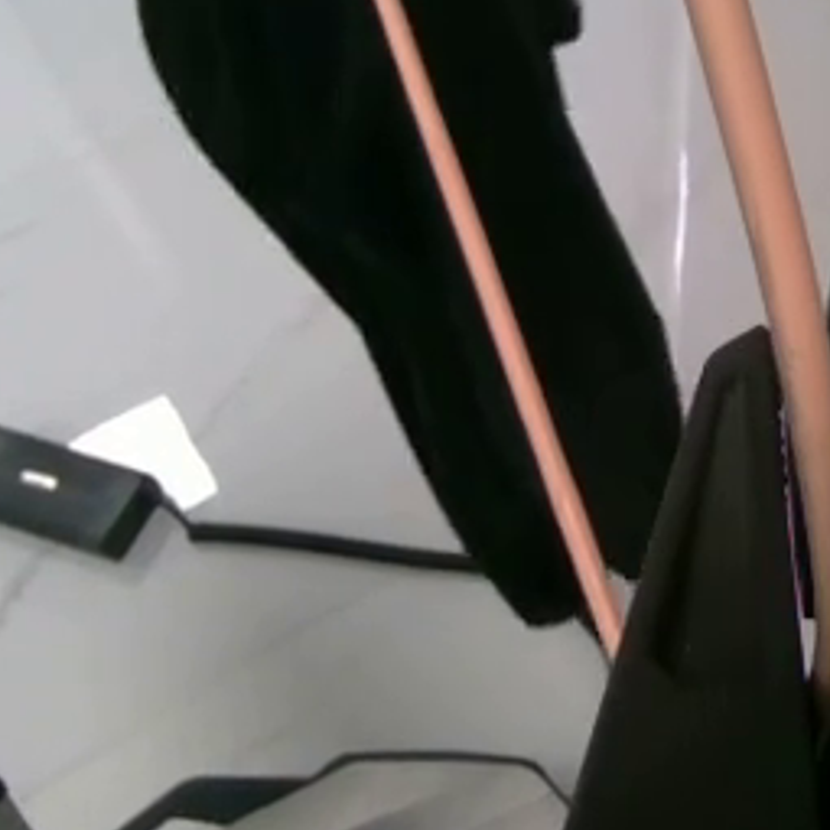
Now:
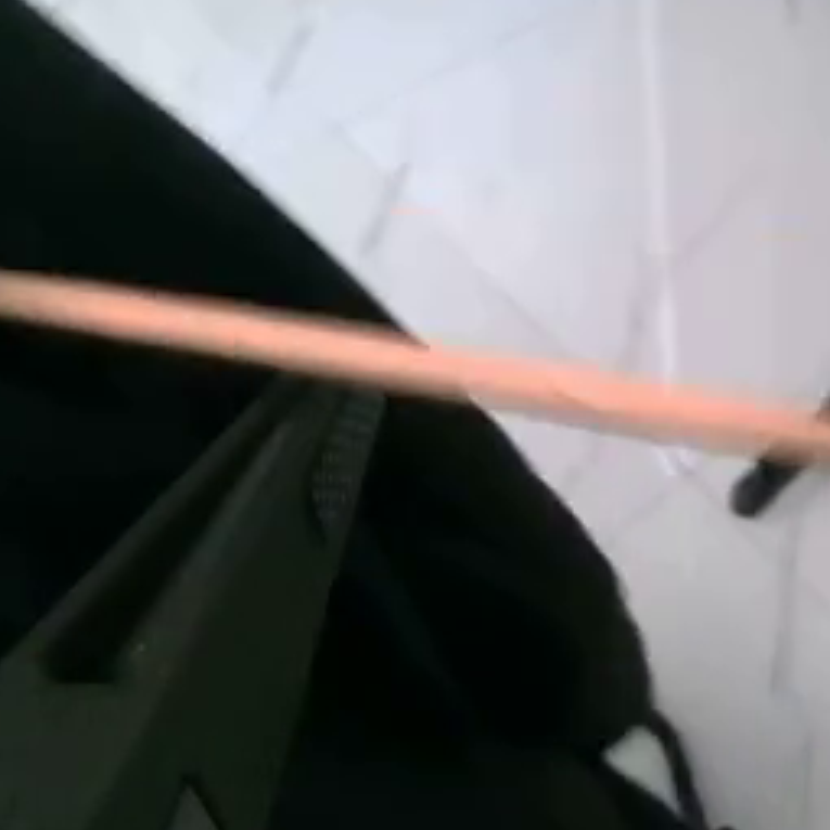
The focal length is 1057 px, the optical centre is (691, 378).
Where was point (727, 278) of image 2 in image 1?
[721, 223]
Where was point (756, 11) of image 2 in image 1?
out of view
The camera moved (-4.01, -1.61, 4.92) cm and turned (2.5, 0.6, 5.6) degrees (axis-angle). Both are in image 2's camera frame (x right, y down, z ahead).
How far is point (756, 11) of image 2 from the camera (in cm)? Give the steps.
Match in image 1: out of view, so can't triangulate
Depth: about 168.6 cm
